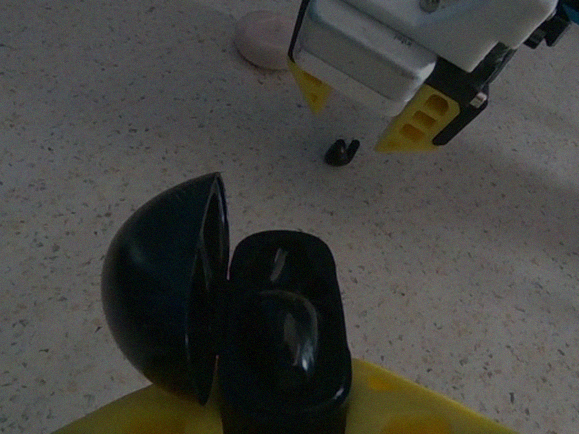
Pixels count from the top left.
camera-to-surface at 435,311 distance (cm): 25
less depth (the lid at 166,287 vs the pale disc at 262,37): lid
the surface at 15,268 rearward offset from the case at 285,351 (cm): 14
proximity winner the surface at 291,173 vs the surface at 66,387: surface at 66,387
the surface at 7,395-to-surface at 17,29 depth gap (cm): 11
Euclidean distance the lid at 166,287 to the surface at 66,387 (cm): 15
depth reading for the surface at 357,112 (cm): 33
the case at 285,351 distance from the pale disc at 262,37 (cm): 29
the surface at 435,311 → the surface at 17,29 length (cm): 30
